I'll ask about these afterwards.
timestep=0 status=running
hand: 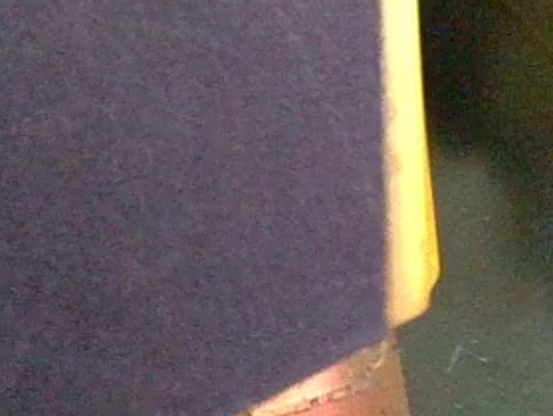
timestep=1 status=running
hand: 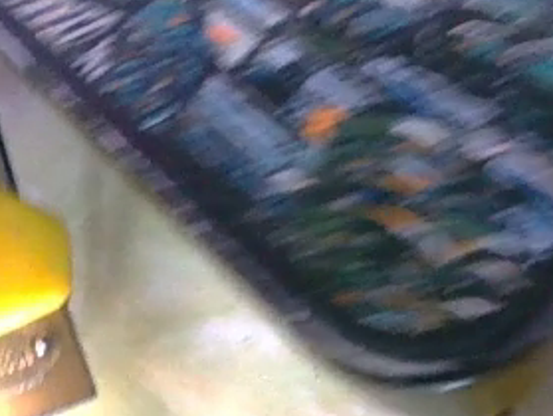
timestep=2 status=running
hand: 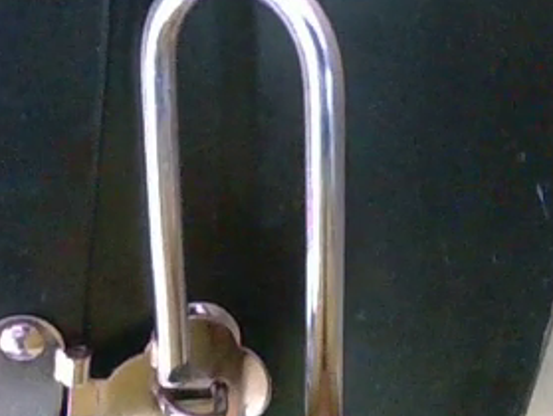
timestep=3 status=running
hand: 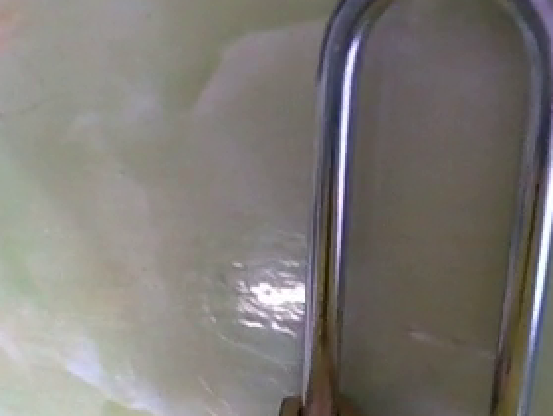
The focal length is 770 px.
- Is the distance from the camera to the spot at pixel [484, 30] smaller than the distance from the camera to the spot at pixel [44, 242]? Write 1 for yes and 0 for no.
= 1
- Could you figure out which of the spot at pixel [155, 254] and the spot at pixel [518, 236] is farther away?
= spot at pixel [155, 254]
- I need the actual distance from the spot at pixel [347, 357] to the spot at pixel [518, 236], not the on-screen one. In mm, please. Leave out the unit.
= 27
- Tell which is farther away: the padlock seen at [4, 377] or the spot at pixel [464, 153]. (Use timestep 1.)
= padlock seen at [4, 377]
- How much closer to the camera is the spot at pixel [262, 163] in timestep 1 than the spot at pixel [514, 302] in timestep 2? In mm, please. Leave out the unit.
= 43
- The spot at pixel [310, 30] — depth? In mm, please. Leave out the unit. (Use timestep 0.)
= 47
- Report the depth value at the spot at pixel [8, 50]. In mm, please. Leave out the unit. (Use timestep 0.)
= 34
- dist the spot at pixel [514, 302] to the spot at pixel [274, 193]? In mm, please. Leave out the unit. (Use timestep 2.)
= 41
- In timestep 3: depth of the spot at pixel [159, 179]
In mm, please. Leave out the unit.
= 98
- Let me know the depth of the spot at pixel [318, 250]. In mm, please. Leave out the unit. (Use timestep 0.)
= 45
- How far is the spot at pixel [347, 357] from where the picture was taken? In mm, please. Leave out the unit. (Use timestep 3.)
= 94
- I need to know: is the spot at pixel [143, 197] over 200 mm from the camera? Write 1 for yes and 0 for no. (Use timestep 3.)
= 0
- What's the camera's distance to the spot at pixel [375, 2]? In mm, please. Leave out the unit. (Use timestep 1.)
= 76
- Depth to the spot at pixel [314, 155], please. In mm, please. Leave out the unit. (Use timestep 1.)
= 71
